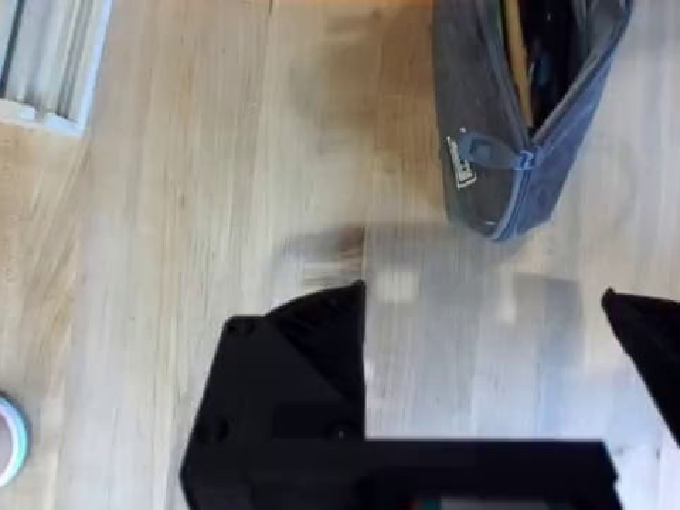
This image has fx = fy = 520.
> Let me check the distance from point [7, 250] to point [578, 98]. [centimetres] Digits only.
45.0
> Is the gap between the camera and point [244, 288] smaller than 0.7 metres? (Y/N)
Y
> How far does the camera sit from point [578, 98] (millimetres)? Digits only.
293
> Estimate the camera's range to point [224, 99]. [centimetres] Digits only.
41.8
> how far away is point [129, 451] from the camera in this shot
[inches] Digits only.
16.7
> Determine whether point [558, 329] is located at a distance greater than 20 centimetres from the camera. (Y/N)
Y
